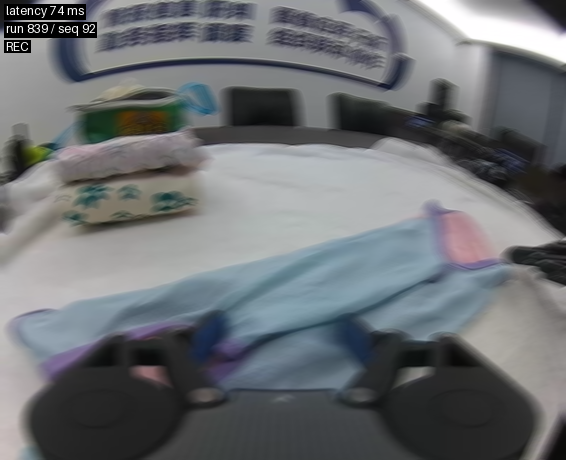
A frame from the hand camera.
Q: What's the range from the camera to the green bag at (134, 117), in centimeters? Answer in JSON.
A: {"result_cm": 47.3}
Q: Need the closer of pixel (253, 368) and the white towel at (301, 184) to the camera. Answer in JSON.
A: {"result": "pixel (253, 368)"}
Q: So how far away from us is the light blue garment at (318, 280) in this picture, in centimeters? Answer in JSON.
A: {"result_cm": 17.6}
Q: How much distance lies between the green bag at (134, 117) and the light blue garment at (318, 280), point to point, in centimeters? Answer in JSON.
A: {"result_cm": 57.6}
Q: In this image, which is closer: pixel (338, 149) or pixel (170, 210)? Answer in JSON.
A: {"result": "pixel (170, 210)"}
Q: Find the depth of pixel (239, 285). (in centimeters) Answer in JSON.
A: {"result_cm": 16.8}
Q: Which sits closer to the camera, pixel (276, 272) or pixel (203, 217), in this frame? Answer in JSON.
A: {"result": "pixel (276, 272)"}
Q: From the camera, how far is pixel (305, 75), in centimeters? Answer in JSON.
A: {"result_cm": 225.2}
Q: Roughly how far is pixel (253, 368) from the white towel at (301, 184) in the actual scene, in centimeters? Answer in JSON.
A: {"result_cm": 31.4}
